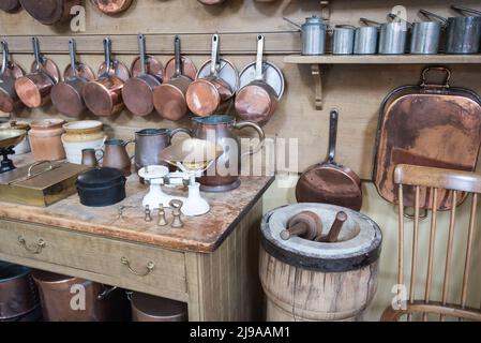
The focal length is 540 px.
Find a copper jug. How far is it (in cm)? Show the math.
Location: (231, 150)
Edges: (222, 191), (226, 115)
Size in the image = √((226 − 222)² + (191 − 115)²) = 76 px
Physical size ≈ 32.9 cm
Depth = focal length × physical size / size in the image = 540 × 32.9 / 76 = 233.8 cm
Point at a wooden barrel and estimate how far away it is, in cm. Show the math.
Location: (319, 267)
Edges: (260, 278), (378, 255)
Size in the image = √((378 − 260)² + (278 − 255)²) = 120 px
Physical size ≈ 45.2 cm
Depth = focal length × physical size / size in the image = 540 × 45.2 / 120 = 203.4 cm
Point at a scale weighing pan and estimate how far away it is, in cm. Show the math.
Location: (192, 153)
Edges: (161, 155), (223, 151)
Size in the image = √((223 − 161)² + (155 − 151)²) = 62 px
Physical size ≈ 25.3 cm
Depth = focal length × physical size / size in the image = 540 × 25.3 / 62 = 220.4 cm
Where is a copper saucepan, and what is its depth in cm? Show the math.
Location: (330, 178)
Edges: (331, 110), (332, 204)
Size in the image = √((332 − 331)² + (204 − 110)²) = 94 px
Physical size ≈ 43.1 cm
Depth = focal length × physical size / size in the image = 540 × 43.1 / 94 = 247.6 cm
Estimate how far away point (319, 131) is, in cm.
251.4
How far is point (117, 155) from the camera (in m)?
2.485
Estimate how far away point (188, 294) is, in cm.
205.4
